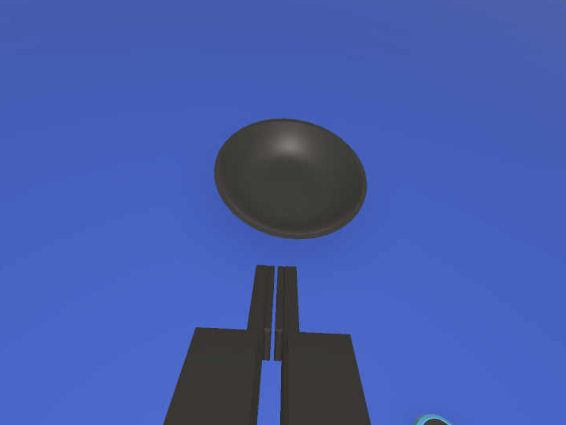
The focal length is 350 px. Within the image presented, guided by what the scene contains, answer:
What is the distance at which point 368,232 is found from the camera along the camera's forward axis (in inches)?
9.17

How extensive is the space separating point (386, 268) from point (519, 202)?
12.9 cm

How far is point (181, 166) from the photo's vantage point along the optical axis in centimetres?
24.4

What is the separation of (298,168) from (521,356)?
17.7 cm

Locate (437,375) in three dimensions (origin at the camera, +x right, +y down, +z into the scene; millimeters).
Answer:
(83, 87, 188)

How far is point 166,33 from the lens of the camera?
327 mm

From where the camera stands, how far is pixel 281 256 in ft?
0.707

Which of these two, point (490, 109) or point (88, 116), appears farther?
point (490, 109)

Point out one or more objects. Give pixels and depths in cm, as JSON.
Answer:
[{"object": "bowl", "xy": [290, 179], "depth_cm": 24.4}]

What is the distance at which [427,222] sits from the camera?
0.244 meters

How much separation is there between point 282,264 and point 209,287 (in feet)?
0.148

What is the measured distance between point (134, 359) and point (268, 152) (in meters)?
0.153

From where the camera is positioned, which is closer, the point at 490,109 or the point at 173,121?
the point at 173,121

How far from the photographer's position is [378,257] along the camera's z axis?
22.3cm

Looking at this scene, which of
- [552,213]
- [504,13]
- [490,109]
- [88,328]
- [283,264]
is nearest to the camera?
[88,328]

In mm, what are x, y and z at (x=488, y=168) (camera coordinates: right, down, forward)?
(165, -35, 280)

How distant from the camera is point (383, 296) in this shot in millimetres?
209

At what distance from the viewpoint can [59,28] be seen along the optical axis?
1.023 ft
